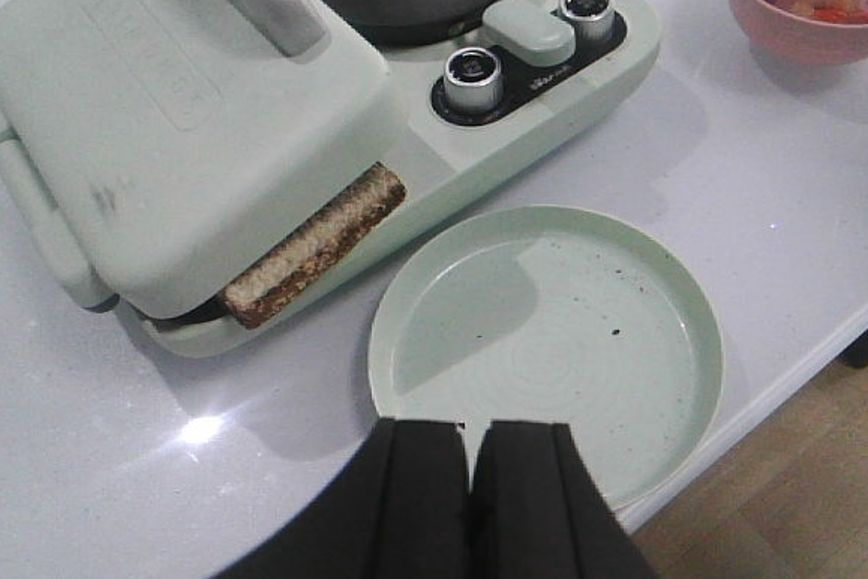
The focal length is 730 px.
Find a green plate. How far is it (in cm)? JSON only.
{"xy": [549, 333], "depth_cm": 40.6}
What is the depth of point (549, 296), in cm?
41.8
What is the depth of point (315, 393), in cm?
40.3
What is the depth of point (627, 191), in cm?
46.0
